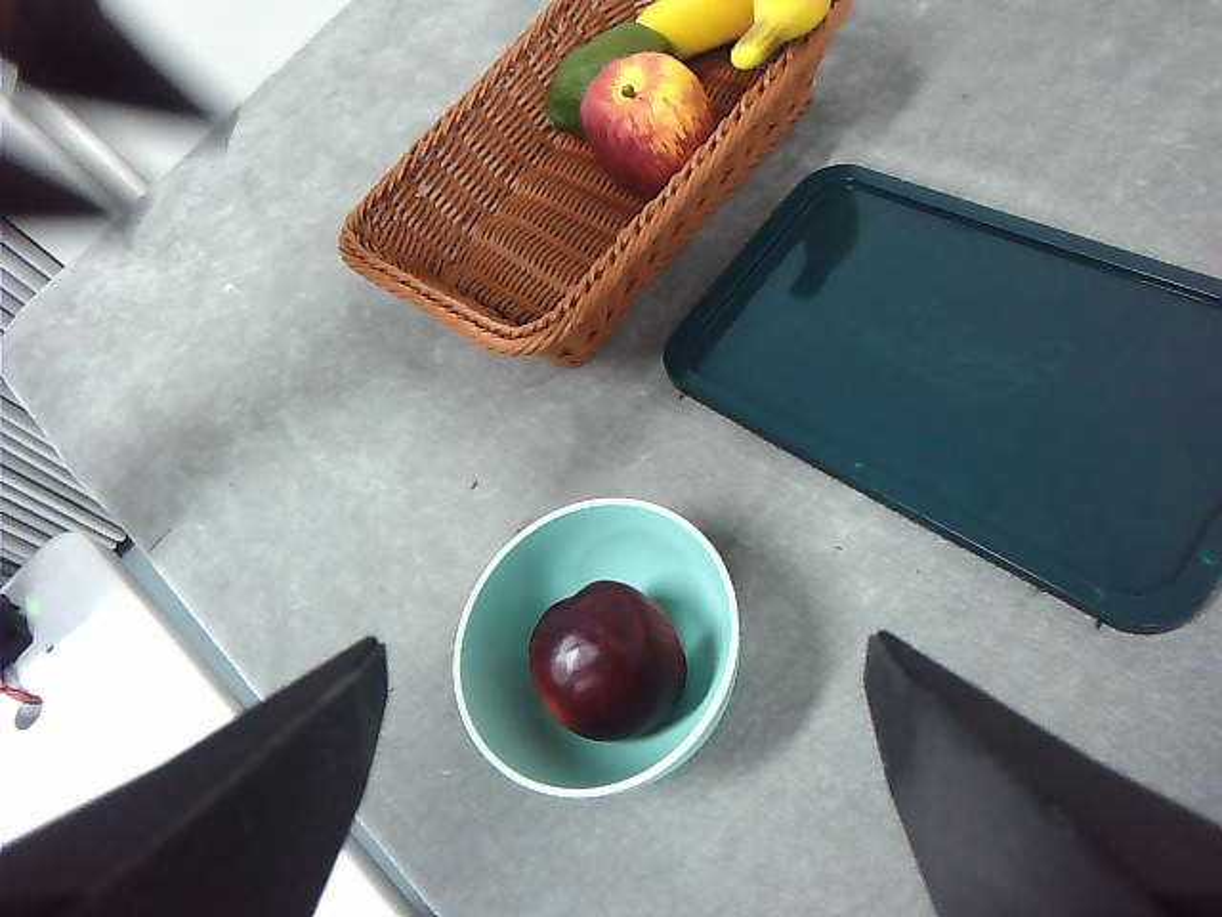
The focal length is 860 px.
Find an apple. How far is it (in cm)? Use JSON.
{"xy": [648, 115], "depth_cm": 45.8}
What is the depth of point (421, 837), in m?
0.380
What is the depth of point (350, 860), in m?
0.389
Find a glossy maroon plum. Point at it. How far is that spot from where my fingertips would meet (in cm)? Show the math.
Where the fingertips would meet: pixel (632, 662), depth ≈ 12.3 cm
Glossy maroon plum: pixel (608, 660), depth ≈ 31.2 cm
Forward = object depth - fingertip depth = 31.2 - 12.3 = 18.9 cm
Right of the fingertips ≈ -0.7 cm
Down from the fingertips ≈ 4.4 cm
Distance = √(forward² + right² + down²) = √(18.9² + (-0.7)² + 4.4²) = 19.4 cm
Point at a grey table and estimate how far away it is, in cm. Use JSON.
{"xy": [289, 440], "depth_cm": 53.3}
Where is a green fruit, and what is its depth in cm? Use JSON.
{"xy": [596, 63], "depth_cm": 49.8}
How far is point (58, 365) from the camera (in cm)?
65.6
